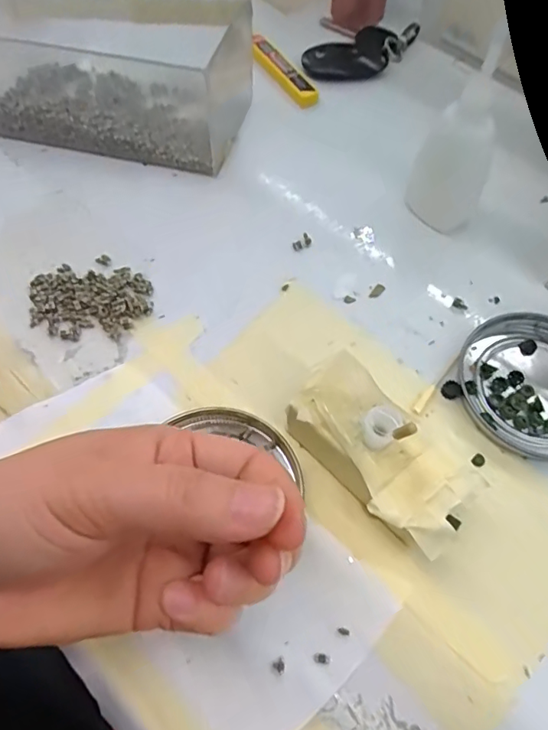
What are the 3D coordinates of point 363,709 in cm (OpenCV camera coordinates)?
(3.4, 13.2, 19.8)

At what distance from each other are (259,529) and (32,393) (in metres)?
0.171

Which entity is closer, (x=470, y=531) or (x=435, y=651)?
(x=435, y=651)

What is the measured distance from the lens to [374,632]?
210mm

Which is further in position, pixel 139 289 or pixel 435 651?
pixel 139 289

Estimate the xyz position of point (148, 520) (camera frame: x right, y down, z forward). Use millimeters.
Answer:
(-35, 44, 145)

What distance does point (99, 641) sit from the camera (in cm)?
20.5

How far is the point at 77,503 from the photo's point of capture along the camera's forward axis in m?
0.146

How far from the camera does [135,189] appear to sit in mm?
345

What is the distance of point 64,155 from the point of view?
0.355 meters

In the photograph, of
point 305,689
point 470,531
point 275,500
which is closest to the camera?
point 275,500

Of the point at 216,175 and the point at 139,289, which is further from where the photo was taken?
the point at 216,175

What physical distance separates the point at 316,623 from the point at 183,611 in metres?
0.079

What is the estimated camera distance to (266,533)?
14.7 cm

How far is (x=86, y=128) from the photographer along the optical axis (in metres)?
0.338

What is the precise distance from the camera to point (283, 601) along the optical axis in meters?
0.213

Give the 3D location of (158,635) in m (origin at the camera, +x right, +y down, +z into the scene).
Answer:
(-0.046, 0.107, 0.206)

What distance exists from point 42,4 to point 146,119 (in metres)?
0.127

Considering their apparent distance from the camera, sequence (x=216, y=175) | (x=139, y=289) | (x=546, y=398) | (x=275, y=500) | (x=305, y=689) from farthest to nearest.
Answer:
(x=216, y=175) > (x=139, y=289) > (x=546, y=398) > (x=305, y=689) > (x=275, y=500)

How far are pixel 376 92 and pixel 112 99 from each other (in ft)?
0.633

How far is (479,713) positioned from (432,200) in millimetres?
250

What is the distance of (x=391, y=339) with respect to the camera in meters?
0.281

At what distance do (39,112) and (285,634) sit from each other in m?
0.338
